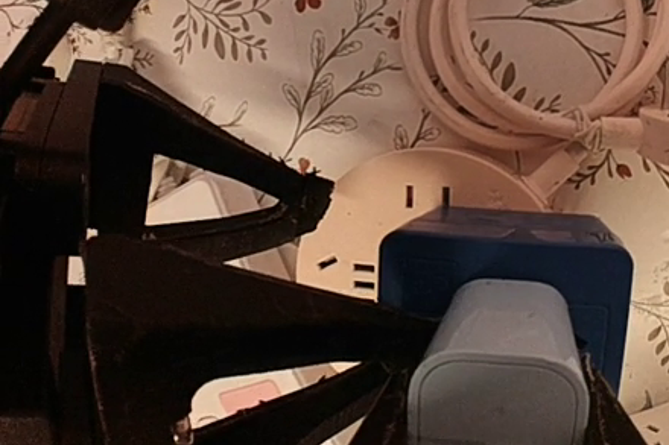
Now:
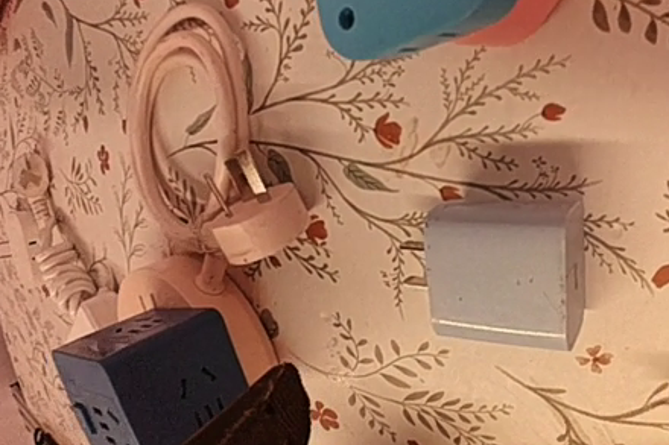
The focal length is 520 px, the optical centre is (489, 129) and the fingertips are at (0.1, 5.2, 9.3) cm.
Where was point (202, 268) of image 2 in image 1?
[539, 167]
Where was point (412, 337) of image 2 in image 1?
out of view
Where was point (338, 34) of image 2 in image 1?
out of view
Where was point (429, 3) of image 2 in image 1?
out of view
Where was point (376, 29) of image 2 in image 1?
out of view
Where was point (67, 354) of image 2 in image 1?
[475, 232]
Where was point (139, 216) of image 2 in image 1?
[363, 79]
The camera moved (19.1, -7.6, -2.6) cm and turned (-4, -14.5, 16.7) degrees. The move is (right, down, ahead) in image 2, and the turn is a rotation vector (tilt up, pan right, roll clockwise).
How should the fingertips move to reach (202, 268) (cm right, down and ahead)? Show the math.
Same point in image 1: (539, 167)
Lens distortion: too large to triangulate
Estimated depth ~ 20.1 cm
Right of the camera ~ -12.7 cm
Down from the camera ~ 6.2 cm
Offset = (right, down, depth) - fingertips = (-12.7, 6.2, 20.1) - (0.1, 5.2, 9.3) = (-12.8, 1.0, 10.8) cm
Would the fingertips close on that exact spot? no
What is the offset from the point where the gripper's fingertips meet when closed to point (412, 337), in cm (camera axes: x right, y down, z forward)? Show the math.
Same point in image 1: out of view, so can't triangulate
Estimated depth ~ 18.3 cm
Right of the camera ~ -2.9 cm
Down from the camera ~ 7.8 cm
Offset = (right, down, depth) - fingertips = (-2.9, 7.8, 18.3) - (0.1, 5.2, 9.3) = (-3.0, 2.6, 9.0) cm
Would the fingertips close on that exact spot? no
